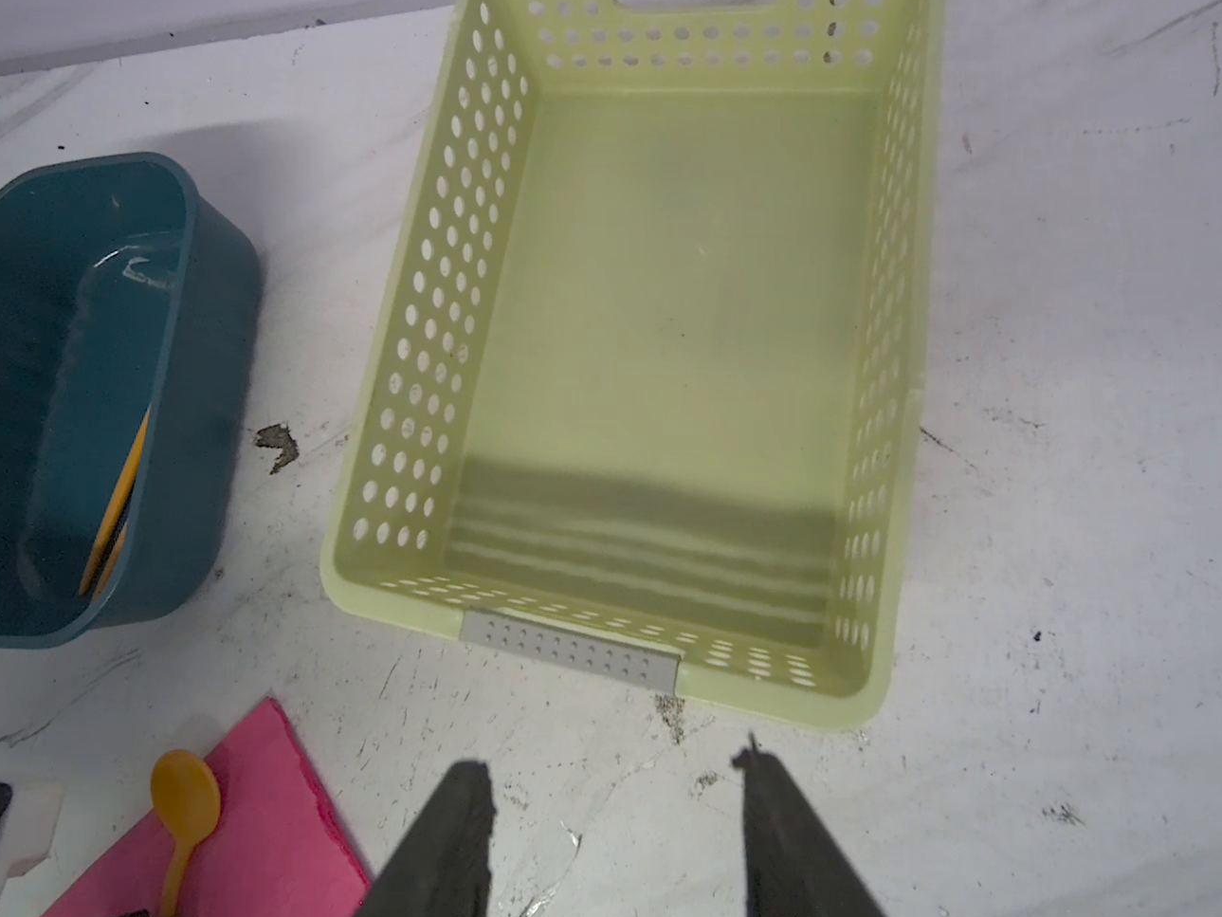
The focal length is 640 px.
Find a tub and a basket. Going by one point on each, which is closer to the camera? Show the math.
Tub: pixel (220, 287), depth ≈ 35.4 cm
Basket: pixel (435, 318), depth ≈ 30.1 cm
Compare the depths: 30.1 < 35.4
Closer to the camera: basket
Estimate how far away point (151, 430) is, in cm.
30.8
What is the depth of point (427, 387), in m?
0.30
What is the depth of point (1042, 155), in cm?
30.6
